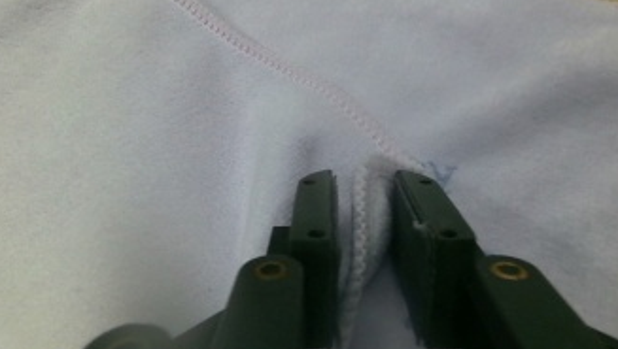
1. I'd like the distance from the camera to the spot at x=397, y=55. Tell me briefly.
16.1 centimetres, roughly.
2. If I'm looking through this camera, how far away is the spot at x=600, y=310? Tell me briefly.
Its depth is about 8.8 centimetres.
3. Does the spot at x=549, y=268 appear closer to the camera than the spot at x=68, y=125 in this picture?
Yes
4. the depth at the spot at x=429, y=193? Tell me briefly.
Depth: 8.9 centimetres.
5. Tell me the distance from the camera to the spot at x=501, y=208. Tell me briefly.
Roughly 10.6 centimetres.
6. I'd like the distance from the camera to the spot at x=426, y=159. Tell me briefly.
About 12.1 centimetres.
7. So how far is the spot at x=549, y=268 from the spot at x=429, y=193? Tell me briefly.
approx 3.5 centimetres
